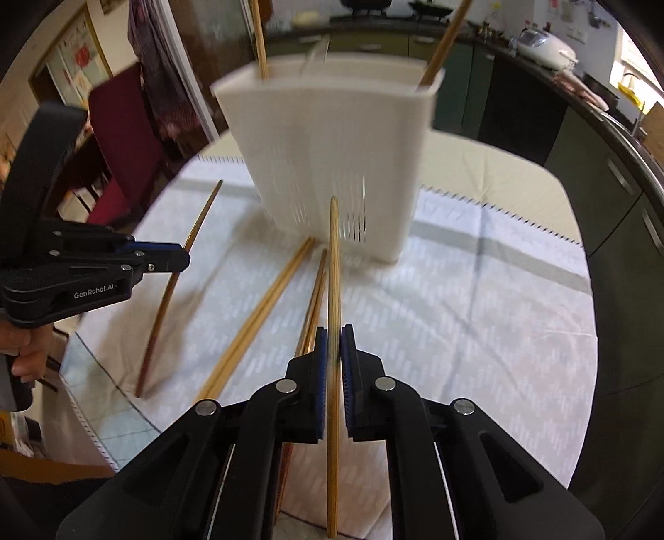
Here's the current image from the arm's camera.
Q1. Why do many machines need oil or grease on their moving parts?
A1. Lubrication reduces friction and wear between parts that rub together.

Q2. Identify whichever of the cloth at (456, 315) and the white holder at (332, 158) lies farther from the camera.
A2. the cloth

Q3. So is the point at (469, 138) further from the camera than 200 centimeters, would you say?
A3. no

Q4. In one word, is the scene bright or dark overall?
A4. Bright

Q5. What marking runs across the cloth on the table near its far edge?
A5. A wide grey stripe runs across the cloth.

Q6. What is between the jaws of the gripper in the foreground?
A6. A thin wooden chopstick

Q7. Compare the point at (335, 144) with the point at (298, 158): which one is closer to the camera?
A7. the point at (335, 144)

